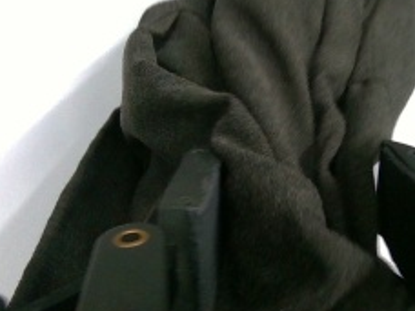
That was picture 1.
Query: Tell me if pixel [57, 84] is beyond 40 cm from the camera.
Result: No.
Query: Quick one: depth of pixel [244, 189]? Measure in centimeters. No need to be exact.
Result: Approx. 9 cm.
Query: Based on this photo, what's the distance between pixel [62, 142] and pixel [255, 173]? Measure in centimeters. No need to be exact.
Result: Approx. 15 cm.
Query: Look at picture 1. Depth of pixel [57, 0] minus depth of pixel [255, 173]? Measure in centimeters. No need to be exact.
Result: Approx. 16 cm.
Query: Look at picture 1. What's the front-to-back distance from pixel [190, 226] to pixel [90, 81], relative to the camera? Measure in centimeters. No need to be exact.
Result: Approx. 16 cm.
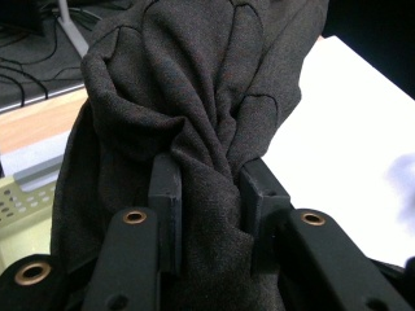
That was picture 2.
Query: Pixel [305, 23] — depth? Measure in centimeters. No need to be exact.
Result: Approx. 14 cm.
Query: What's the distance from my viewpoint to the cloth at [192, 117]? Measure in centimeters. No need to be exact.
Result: Approx. 9 cm.
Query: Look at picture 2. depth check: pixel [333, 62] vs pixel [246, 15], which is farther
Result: Pixel [333, 62].
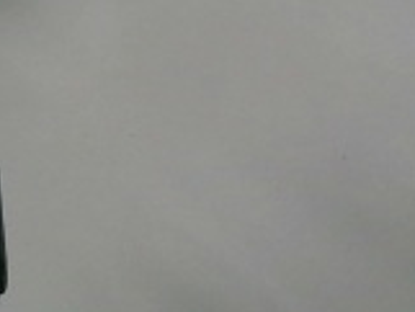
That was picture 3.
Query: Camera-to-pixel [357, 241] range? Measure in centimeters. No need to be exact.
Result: Approx. 19 cm.
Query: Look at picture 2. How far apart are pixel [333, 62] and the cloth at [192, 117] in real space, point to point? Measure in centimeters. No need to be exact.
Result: Approx. 70 cm.
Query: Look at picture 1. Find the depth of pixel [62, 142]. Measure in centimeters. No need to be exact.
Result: Approx. 22 cm.
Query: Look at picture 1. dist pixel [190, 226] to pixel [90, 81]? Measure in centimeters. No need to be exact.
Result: Approx. 18 cm.
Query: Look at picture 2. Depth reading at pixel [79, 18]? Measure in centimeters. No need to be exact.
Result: Approx. 162 cm.
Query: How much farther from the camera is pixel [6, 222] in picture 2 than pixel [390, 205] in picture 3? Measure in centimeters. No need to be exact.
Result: 13 cm.
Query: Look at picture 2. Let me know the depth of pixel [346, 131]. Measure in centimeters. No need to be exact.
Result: Approx. 58 cm.
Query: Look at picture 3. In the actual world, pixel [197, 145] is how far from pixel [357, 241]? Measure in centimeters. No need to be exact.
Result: Approx. 8 cm.
